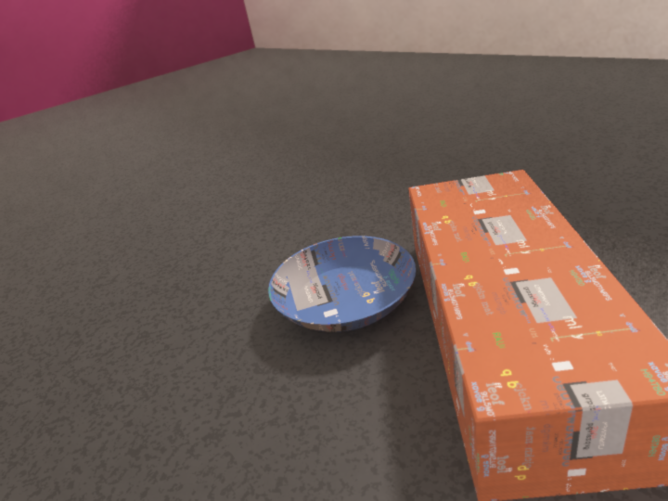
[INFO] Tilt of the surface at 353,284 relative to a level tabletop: 0°
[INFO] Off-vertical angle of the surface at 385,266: 47°
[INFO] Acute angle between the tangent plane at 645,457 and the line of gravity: 0°
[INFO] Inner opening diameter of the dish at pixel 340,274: 8.6 centimetres
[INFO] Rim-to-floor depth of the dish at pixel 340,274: 1.6 centimetres
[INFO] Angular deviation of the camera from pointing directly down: 59°
